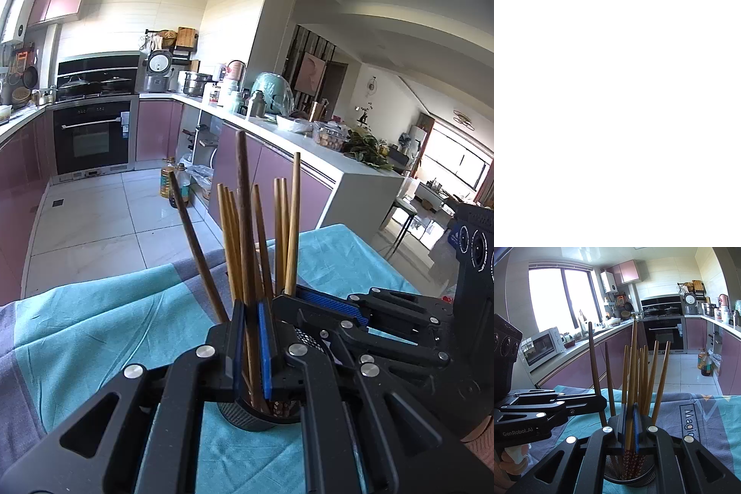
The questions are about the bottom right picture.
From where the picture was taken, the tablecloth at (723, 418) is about seventeen centimetres away.
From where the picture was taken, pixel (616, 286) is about two hundred nineteen centimetres away.
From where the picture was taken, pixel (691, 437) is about six centimetres away.
